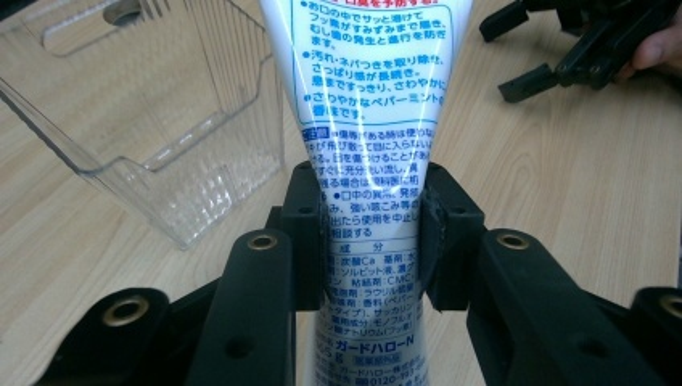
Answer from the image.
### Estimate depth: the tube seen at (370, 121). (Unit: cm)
8.9 centimeters

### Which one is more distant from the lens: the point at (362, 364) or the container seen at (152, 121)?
the container seen at (152, 121)

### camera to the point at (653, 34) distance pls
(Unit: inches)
10.0 inches

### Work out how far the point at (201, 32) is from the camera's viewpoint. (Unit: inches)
9.1 inches

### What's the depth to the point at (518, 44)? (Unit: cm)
34.7 centimeters

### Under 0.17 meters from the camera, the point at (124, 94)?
no

